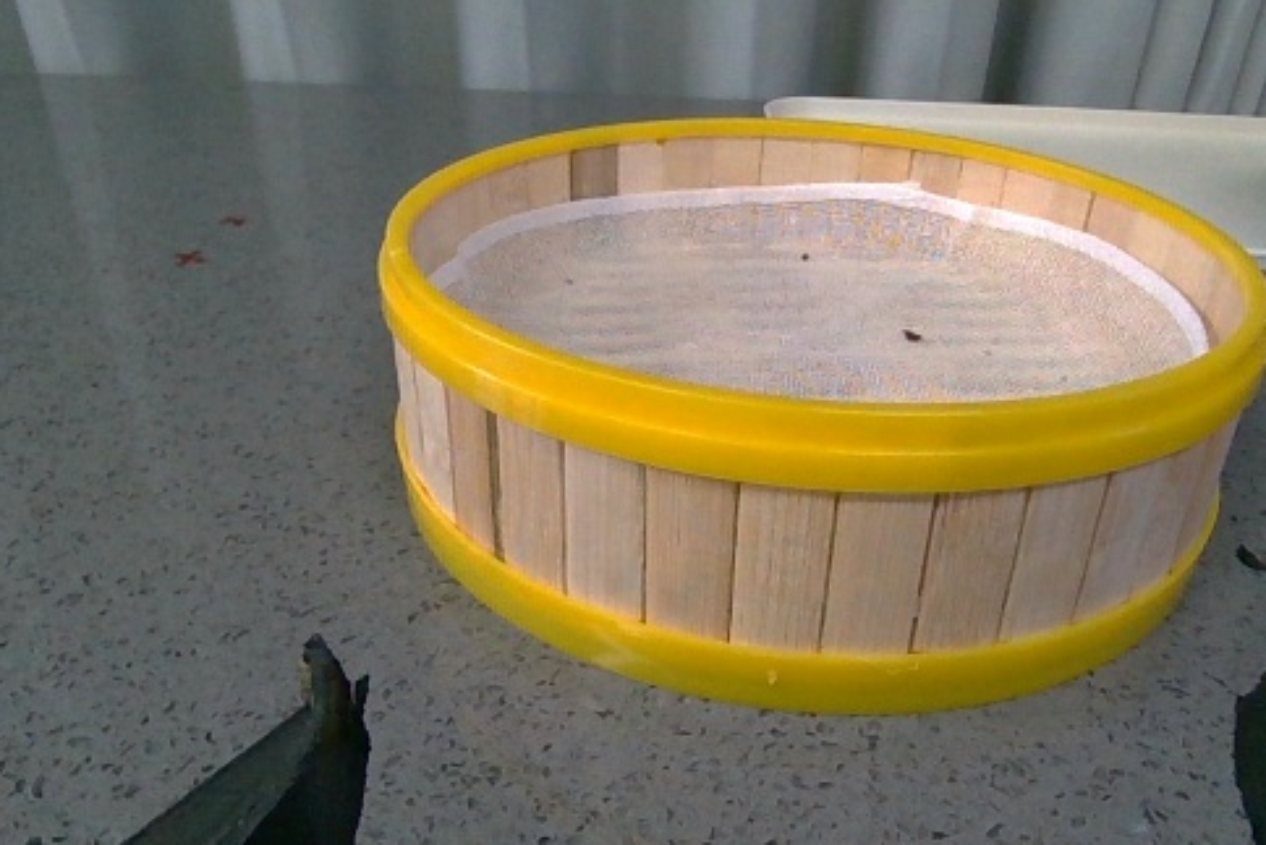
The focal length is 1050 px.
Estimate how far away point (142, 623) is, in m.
0.223
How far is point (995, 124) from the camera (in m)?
0.666
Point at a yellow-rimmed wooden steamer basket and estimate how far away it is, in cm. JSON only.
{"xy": [712, 542], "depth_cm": 19.3}
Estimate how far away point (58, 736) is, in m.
0.194
